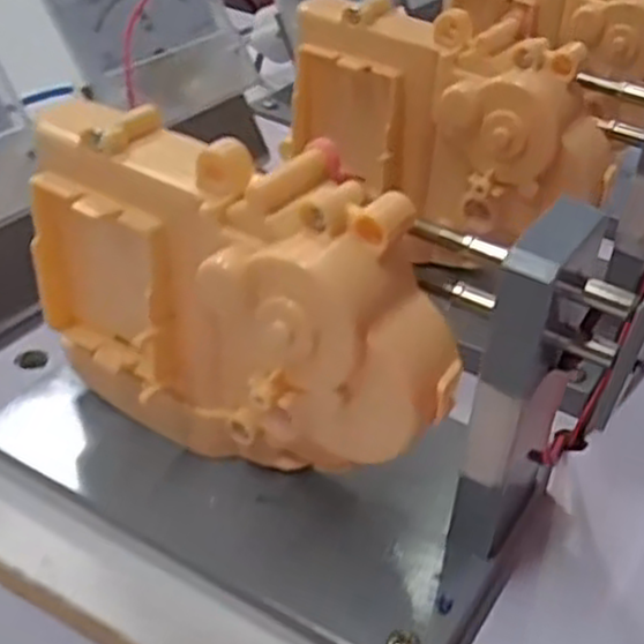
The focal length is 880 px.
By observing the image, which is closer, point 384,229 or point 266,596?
point 384,229

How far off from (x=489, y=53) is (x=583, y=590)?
135 millimetres

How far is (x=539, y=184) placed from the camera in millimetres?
229

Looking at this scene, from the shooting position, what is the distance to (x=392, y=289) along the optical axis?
159 mm

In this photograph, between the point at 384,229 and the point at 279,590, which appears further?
the point at 279,590

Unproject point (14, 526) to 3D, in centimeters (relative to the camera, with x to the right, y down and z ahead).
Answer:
(-6.7, 4.5, 20.1)

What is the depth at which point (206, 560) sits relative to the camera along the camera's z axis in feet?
0.62

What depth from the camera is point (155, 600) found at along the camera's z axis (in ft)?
0.61

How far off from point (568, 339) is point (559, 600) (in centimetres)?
6.4

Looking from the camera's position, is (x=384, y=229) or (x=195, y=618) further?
(x=195, y=618)

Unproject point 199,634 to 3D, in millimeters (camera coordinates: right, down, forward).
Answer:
(-24, 63, 179)

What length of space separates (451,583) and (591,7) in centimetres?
21.0

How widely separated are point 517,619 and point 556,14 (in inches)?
8.56

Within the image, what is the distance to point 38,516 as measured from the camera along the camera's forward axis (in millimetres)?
204

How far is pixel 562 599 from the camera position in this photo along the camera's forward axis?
189 mm

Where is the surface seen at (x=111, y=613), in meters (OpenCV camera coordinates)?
(-0.043, 0.060, 0.185)

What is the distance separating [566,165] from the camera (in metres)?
0.22

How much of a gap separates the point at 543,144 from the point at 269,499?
11.2 centimetres

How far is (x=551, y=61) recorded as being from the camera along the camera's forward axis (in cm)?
22.3

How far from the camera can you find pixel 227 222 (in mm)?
164

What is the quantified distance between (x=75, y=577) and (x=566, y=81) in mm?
167
